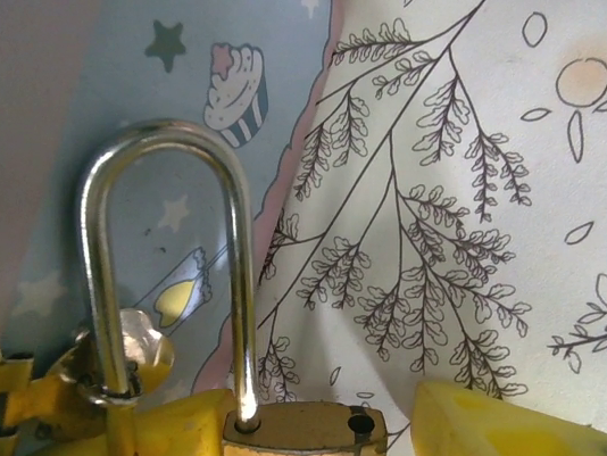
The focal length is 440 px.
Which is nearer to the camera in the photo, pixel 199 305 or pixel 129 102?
pixel 129 102

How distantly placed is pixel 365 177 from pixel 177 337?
2.02 inches

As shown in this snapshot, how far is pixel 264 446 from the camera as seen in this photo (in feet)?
0.251

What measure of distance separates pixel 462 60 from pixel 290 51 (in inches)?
1.38

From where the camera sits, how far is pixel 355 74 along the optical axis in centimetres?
10.0

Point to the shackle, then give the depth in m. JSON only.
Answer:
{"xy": [161, 141], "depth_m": 0.063}

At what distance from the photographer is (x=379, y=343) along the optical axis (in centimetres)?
9.6

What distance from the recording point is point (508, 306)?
85 millimetres

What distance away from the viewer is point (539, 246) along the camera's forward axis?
8.3 cm

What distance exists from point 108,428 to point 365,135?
0.242ft

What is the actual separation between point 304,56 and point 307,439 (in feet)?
0.248

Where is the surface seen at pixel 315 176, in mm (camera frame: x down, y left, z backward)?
(-12, -3, -104)

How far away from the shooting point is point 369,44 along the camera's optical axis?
9.9 cm

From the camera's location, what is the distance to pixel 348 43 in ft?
0.331

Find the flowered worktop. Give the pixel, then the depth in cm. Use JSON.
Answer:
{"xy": [497, 198], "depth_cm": 8.6}

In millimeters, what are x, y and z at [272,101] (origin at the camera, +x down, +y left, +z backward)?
(-25, 6, -90)

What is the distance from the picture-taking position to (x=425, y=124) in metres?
0.093

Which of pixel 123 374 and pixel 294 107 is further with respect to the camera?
pixel 294 107

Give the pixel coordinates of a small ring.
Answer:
[110, 389]
